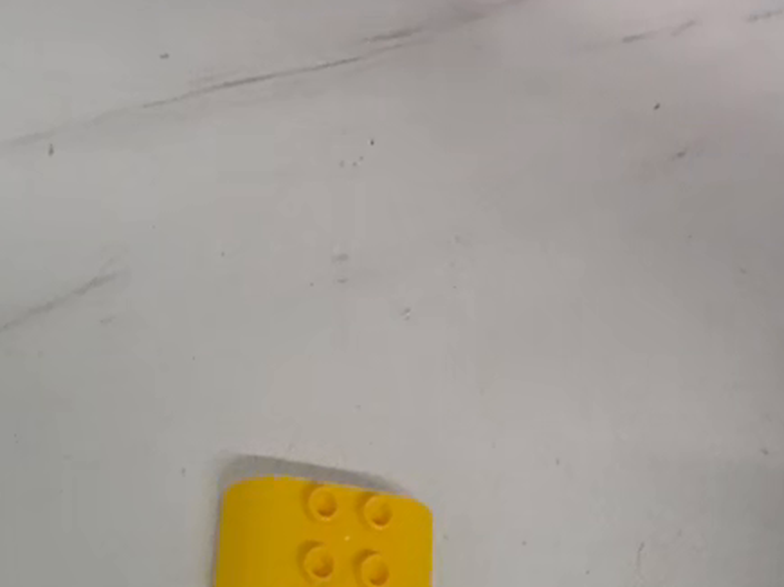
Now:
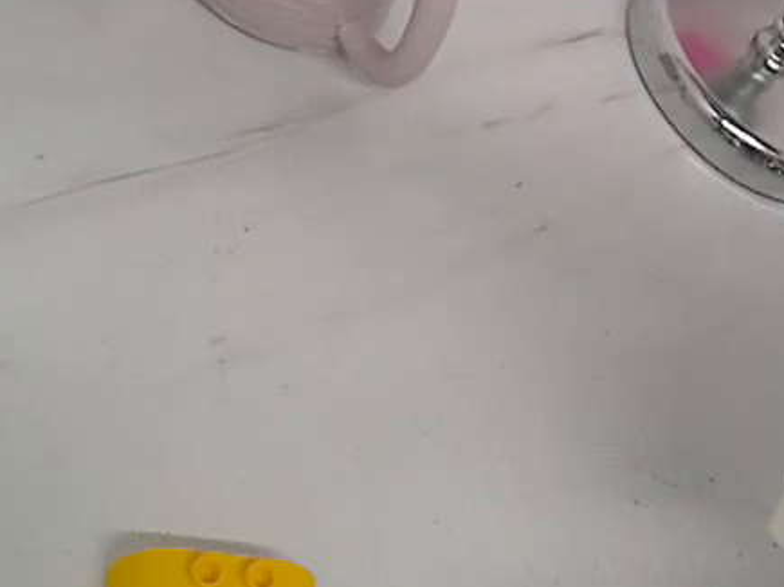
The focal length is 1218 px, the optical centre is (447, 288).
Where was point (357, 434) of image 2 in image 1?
[480, 365]
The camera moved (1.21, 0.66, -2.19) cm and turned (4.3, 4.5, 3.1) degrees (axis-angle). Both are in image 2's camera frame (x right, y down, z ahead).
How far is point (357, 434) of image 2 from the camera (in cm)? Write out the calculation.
In image 1: (480, 365)
Lens distortion: small, but non-square pixels can throw off triangulation
Depth by eye ≈ 41.4 cm
